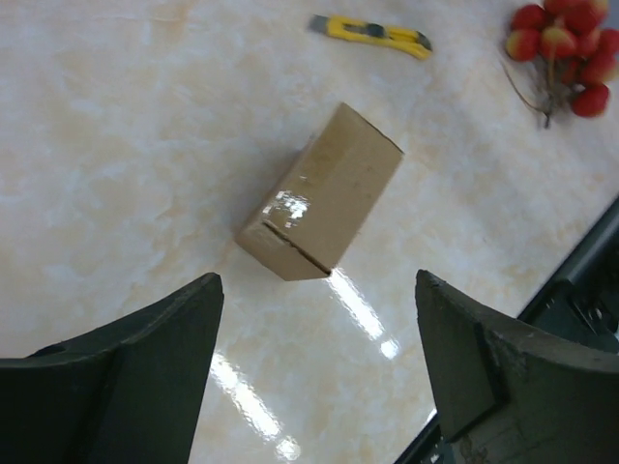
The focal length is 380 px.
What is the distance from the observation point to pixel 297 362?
0.33 metres

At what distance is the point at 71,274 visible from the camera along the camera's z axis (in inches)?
11.28

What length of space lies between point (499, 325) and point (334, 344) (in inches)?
10.69

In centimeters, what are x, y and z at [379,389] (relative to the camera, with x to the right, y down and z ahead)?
(6.2, 14.8, 35.6)

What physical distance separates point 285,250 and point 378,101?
233 millimetres

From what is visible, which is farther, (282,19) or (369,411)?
(282,19)

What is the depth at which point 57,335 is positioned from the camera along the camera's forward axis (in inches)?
10.91

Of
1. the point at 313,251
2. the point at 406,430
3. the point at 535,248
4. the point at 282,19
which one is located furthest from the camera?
the point at 535,248

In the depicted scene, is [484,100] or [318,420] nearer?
[318,420]

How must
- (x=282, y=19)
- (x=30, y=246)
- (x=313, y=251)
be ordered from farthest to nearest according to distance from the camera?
(x=282, y=19), (x=30, y=246), (x=313, y=251)

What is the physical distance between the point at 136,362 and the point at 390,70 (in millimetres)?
418

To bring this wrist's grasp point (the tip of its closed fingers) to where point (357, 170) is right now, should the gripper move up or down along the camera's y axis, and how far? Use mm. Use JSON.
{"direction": "up", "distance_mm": 63}

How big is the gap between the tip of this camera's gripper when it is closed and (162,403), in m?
0.07

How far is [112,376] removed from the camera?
2.80 inches

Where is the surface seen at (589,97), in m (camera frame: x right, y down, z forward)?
(0.344, -0.170, 0.468)

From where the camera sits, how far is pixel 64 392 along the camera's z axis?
0.06 m

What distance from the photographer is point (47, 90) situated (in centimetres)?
30.1

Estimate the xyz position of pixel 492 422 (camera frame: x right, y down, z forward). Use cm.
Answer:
(3.9, 4.1, 8.1)

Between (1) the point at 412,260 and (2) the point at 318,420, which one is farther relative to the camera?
(1) the point at 412,260

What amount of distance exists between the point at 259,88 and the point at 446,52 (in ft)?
0.80

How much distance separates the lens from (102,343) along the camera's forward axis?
0.08m

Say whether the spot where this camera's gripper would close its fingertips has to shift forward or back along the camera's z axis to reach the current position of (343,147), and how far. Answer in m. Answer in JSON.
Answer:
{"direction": "forward", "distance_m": 0.116}

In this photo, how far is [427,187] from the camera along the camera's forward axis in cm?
41.2

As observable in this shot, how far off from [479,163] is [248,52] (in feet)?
0.94

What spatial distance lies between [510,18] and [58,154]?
557 mm

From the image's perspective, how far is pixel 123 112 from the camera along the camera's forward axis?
31.8cm

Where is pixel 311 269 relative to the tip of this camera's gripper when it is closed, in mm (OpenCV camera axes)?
(-3, 6, 110)
